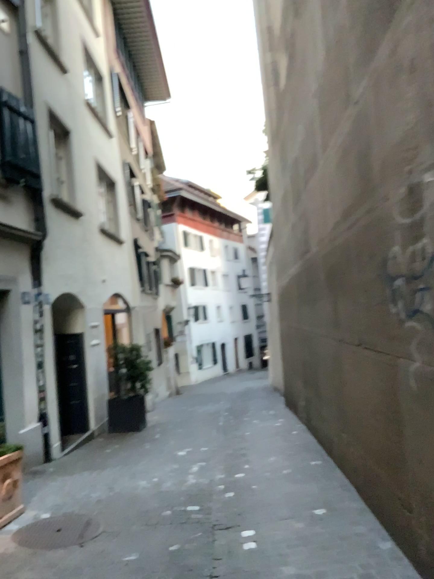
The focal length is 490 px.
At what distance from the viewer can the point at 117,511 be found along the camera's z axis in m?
4.19

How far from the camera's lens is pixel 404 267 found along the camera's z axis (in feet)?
8.13

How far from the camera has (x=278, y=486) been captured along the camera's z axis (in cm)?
447

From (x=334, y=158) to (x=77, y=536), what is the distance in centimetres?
362

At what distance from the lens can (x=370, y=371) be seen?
3340 millimetres

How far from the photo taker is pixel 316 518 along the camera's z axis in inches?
143

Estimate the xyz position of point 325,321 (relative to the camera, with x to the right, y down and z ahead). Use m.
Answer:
(1.11, 0.39, 4.94)

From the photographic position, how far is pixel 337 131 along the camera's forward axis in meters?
3.92

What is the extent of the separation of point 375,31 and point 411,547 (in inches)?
114

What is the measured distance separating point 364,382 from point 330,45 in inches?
106

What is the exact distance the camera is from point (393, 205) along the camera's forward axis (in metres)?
2.58

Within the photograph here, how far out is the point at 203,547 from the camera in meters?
3.31

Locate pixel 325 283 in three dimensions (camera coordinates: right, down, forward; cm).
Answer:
(108, 0, 480)

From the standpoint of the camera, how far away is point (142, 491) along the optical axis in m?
4.72

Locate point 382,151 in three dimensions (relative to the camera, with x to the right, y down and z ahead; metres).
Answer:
(0.93, -0.74, 2.72)

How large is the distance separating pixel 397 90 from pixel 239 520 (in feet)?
10.4
